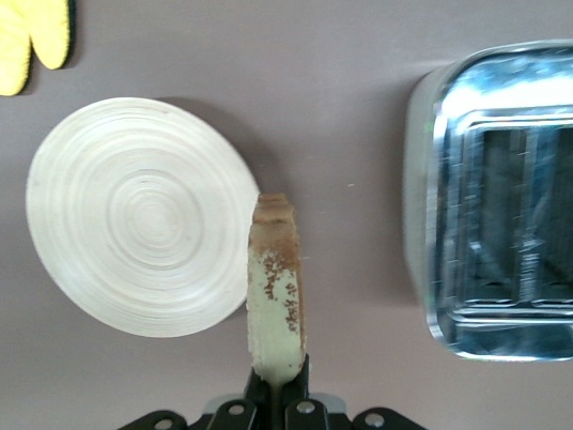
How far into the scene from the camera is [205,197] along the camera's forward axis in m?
0.51

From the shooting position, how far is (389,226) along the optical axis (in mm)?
499

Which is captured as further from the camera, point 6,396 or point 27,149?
point 6,396

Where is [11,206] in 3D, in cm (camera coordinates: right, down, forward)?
(-37.5, -1.1, 58.0)

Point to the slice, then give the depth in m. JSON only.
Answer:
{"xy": [275, 298], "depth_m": 0.134}

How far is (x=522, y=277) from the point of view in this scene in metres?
0.32

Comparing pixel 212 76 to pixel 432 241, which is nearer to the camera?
pixel 432 241

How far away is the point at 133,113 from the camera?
18.77 inches

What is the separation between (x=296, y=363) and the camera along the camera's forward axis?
0.14 meters

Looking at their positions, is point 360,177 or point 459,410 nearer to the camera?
point 360,177

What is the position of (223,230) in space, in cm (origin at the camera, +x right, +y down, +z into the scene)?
(-7.7, 1.9, 51.6)

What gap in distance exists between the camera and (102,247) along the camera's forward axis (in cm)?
55.1

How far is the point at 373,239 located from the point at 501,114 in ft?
0.82

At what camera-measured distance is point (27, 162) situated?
1.835 feet

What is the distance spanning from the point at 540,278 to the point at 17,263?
2.157 feet

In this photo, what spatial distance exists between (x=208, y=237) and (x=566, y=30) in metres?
0.46

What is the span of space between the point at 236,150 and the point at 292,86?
0.10 metres

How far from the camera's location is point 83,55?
1.674ft
